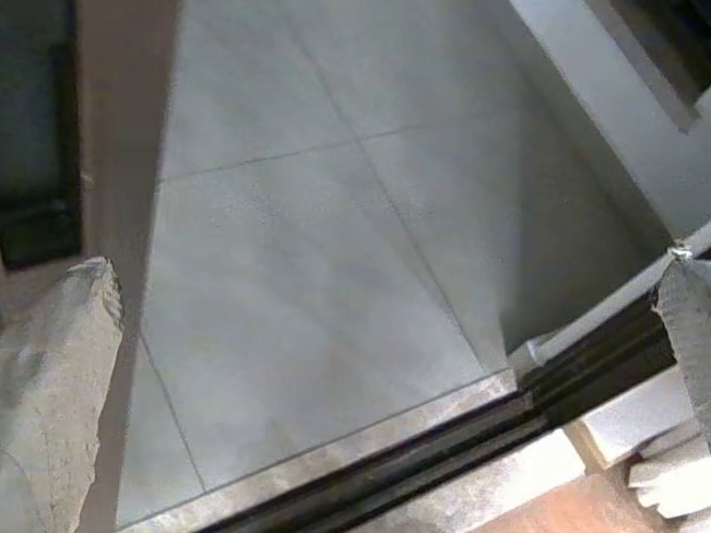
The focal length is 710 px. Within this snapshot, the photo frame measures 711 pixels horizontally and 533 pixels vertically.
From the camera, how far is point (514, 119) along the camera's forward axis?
174.5 centimetres

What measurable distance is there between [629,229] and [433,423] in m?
0.74

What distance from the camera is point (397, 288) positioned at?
141.8cm

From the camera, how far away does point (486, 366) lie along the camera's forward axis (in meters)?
1.40

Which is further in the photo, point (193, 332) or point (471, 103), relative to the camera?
point (471, 103)

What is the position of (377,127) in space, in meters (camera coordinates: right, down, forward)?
(0.044, -0.306, 1.596)

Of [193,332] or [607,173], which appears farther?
[607,173]

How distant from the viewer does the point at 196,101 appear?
1.47 metres

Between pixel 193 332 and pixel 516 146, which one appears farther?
pixel 516 146

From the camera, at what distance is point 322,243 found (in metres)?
1.41

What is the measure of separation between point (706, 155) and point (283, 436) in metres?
1.06

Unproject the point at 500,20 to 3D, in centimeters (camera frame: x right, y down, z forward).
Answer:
(36.8, -63.0, 188.2)

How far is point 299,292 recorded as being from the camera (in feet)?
4.41

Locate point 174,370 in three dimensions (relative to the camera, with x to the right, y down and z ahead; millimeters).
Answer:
(-311, 177, 1190)

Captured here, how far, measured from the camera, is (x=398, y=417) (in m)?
1.29

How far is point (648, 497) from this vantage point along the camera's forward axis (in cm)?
129.0

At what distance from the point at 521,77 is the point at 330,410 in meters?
1.03

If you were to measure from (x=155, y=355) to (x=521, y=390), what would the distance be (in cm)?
69.5

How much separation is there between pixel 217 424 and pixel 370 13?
1.08 metres

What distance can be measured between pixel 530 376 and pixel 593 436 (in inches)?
6.19

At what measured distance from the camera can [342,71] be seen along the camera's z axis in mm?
1638
